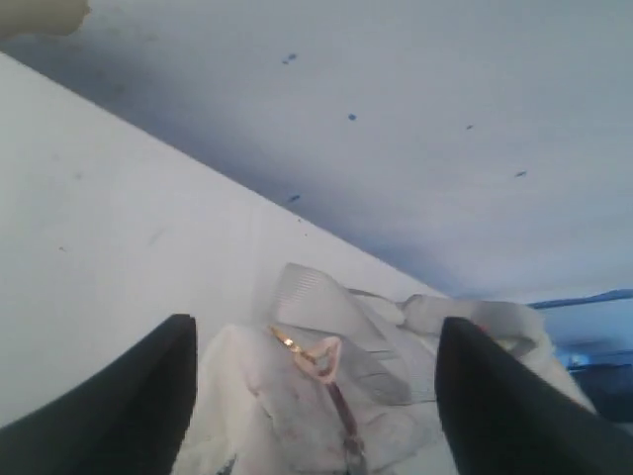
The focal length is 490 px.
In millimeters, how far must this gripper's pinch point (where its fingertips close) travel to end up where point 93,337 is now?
178

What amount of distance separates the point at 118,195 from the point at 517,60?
0.257 m

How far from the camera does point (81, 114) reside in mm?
284

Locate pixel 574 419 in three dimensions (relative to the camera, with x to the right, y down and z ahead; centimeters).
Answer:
(4.0, 3.1, 7.6)

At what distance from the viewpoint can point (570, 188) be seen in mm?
461

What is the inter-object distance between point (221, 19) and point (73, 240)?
149 millimetres

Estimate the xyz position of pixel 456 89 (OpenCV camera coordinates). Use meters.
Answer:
(0.096, -0.086, 0.334)

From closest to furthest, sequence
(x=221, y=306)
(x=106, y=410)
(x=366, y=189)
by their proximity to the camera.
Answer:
(x=106, y=410)
(x=221, y=306)
(x=366, y=189)

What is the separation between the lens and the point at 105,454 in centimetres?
6.7

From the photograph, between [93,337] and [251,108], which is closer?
[93,337]

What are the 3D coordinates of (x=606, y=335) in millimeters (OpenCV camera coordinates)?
(1503, 623, 2539)

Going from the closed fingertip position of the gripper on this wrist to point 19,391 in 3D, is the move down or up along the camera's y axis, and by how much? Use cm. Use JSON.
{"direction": "down", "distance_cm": 4.6}

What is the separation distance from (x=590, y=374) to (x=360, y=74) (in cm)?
354.1

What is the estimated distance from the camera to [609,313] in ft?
6.946

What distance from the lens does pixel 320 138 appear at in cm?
39.3

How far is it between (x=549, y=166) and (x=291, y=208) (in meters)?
0.240

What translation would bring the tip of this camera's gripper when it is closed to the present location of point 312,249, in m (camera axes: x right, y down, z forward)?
(-0.005, -0.001, 0.307)

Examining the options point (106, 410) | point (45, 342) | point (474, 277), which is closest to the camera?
point (106, 410)

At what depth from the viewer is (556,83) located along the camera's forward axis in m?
0.323

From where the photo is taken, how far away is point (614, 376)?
3112 millimetres

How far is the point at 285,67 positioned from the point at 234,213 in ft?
0.368

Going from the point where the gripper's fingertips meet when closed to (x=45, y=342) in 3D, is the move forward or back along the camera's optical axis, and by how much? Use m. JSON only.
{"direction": "forward", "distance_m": 0.113}

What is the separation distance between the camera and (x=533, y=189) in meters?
0.467

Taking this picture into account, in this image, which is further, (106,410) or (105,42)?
(105,42)

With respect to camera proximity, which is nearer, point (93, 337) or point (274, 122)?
point (93, 337)

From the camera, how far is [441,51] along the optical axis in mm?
302

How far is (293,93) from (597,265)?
0.539m
